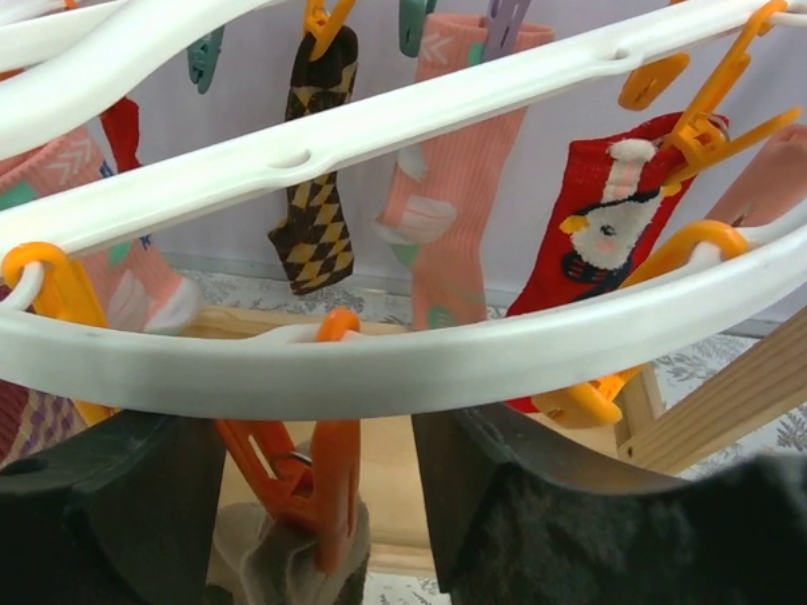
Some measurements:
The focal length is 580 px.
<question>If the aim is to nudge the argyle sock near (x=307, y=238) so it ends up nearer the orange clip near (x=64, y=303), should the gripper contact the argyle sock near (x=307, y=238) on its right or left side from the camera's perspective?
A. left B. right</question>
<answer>B. right</answer>
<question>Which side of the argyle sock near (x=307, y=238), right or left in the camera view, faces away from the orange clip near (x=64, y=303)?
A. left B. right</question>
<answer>B. right</answer>
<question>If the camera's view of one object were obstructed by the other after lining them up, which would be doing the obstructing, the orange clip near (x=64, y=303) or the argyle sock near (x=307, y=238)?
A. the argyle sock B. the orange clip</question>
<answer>B. the orange clip</answer>
